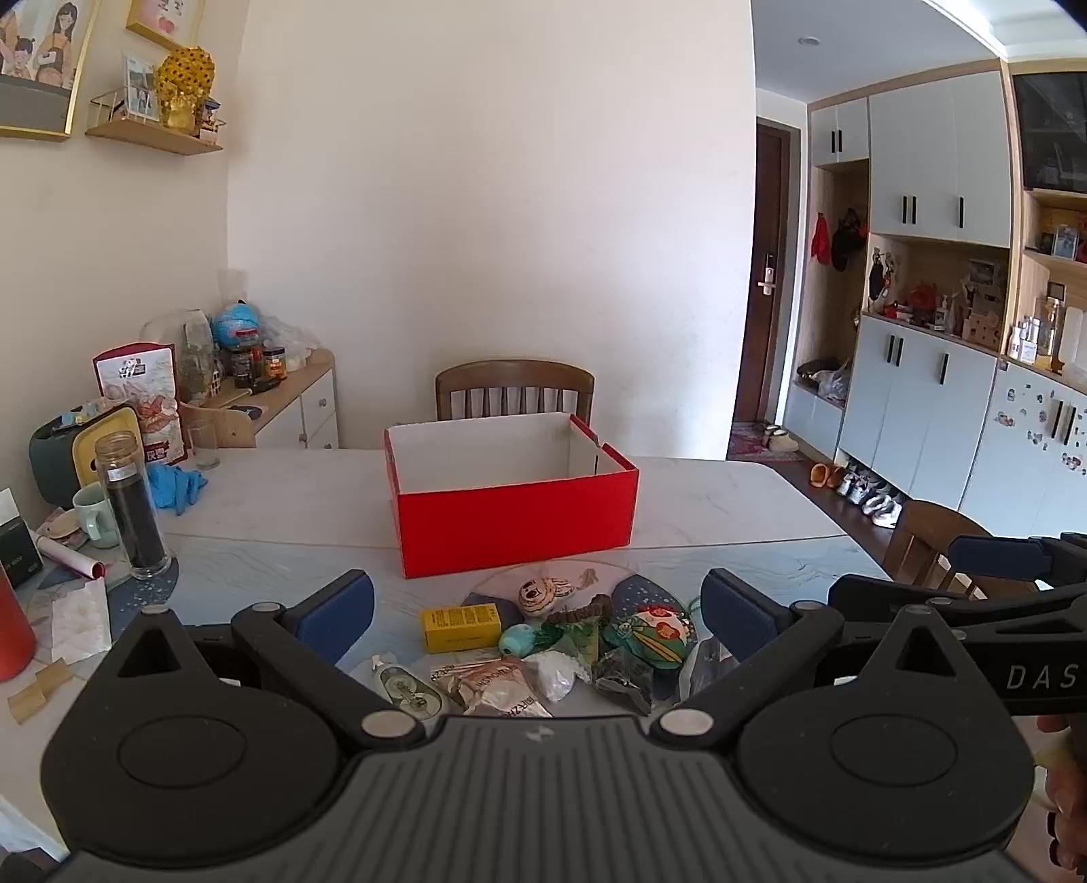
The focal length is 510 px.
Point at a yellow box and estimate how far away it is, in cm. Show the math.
Location: (450, 629)
Endpoints: (424, 632), (500, 624)
Size in pixels = √((500 − 424)² + (632 − 624)²) = 76 px
True size ≈ 7.0 cm
Distance from the camera = focal length × true size / size in pixels = 510 × 7.0 / 76 = 47.0 cm
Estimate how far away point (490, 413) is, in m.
1.502
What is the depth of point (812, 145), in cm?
248.5
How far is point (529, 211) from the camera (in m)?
1.340
